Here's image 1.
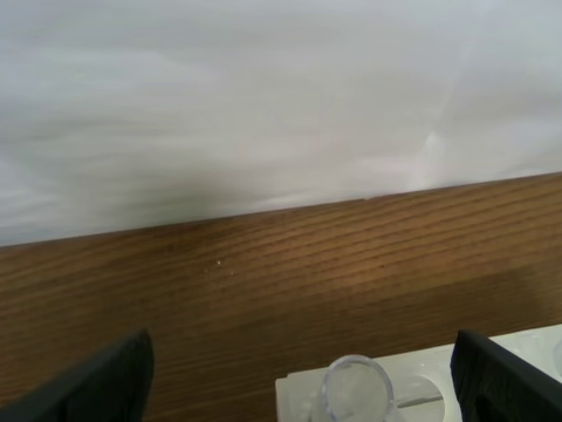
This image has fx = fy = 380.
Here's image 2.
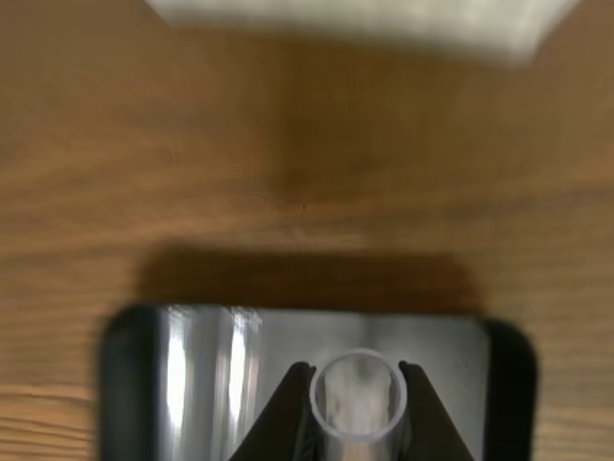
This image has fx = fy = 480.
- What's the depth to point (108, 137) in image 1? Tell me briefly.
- Point (108, 137) in image 1 lies at roughly 21.8 centimeters from the camera.
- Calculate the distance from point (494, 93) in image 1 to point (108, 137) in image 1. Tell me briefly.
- The distance from point (494, 93) in image 1 to point (108, 137) in image 1 is 23.6 centimeters.
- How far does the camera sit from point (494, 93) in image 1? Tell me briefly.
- The camera sees point (494, 93) in image 1 at a depth of 23.3 centimeters.
